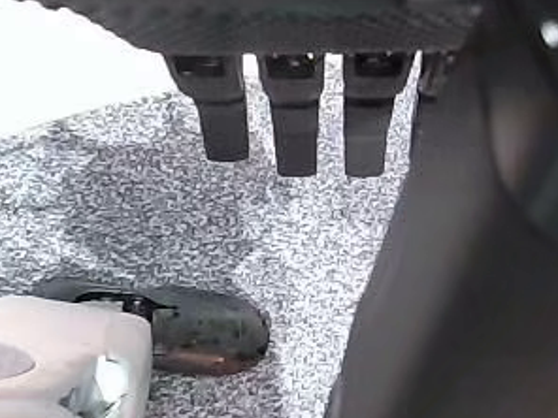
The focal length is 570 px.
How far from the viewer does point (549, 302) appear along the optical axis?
0.178ft

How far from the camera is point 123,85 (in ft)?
1.652

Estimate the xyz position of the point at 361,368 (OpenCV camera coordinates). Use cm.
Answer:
(1.1, 2.1, 7.6)

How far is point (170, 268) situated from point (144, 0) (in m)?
0.437

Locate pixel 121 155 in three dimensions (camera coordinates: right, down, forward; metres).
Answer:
(-0.133, -0.046, 0.497)

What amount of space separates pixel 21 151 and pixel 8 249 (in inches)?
3.17

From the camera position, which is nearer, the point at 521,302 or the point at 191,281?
the point at 521,302

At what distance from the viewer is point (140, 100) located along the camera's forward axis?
50.5 cm

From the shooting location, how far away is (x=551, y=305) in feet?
0.178

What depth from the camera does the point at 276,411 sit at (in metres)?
0.501

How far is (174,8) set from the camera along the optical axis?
7.4cm

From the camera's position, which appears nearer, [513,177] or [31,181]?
[513,177]

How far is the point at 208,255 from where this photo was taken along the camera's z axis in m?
0.502

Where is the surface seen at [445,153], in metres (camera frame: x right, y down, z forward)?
(0.018, -0.006, 0.060)

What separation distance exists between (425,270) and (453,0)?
3.0 centimetres

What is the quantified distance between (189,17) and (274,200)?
1.449ft

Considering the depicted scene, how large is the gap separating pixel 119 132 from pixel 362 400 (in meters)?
0.458

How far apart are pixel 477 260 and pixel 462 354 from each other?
12mm

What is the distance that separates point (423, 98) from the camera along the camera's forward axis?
0.135m

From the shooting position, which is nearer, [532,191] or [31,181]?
[532,191]

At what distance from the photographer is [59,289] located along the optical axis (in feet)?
1.530
